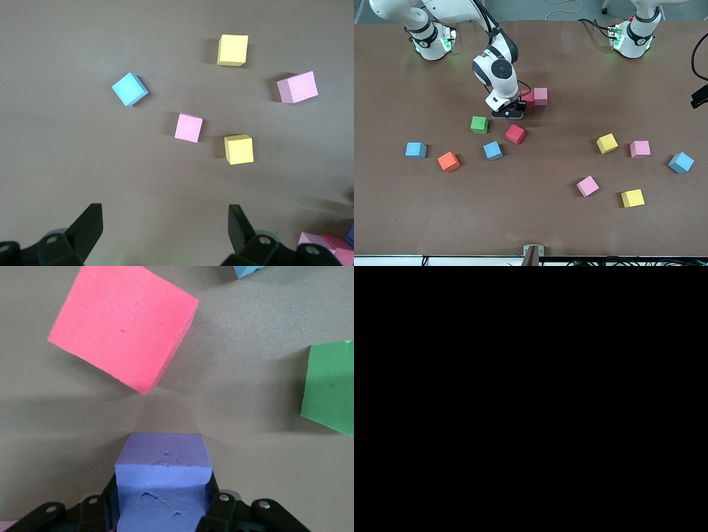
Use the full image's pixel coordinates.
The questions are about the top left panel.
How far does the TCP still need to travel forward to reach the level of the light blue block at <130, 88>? around 382 mm
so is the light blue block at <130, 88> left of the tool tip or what yes
